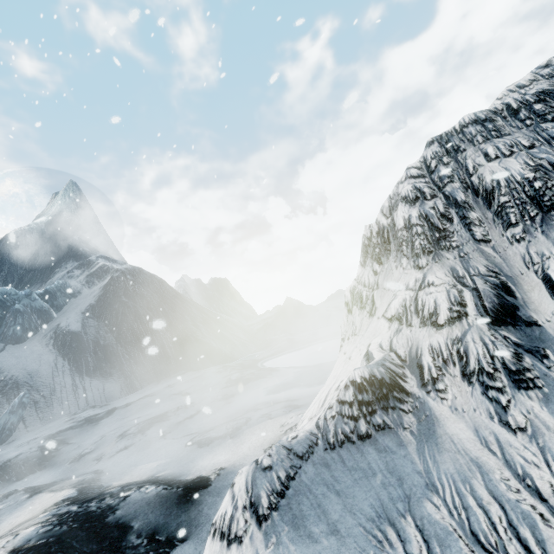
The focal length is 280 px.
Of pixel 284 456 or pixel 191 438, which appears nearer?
pixel 284 456

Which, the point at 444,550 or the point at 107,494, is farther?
the point at 107,494

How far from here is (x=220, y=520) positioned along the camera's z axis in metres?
2.16

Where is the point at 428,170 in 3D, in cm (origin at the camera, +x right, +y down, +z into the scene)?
(264, -185, 484)

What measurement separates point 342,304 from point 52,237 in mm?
40106

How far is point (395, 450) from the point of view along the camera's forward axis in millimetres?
2346

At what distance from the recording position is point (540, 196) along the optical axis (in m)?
3.39

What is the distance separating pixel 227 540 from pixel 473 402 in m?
2.25

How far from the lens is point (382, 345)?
11.3 ft

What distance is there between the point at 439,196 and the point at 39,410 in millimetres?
19404

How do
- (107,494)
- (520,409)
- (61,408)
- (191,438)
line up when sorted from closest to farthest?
(520,409) → (107,494) → (191,438) → (61,408)

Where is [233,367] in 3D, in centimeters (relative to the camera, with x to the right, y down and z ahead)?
(-237, 491, 1504)

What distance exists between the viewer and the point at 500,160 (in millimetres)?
4059

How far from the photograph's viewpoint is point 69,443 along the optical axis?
9.34 m

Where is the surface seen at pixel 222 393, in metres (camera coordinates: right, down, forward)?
(-2.09, 4.43, 10.54)

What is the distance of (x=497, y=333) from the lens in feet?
8.82

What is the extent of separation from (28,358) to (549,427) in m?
23.4

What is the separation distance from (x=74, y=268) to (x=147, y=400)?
23676mm

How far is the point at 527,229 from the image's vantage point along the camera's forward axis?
3342mm

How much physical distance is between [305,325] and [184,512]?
2644 centimetres

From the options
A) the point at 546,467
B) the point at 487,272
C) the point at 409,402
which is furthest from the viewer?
the point at 487,272

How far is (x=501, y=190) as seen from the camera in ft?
12.3

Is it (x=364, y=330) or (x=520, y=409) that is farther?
(x=364, y=330)
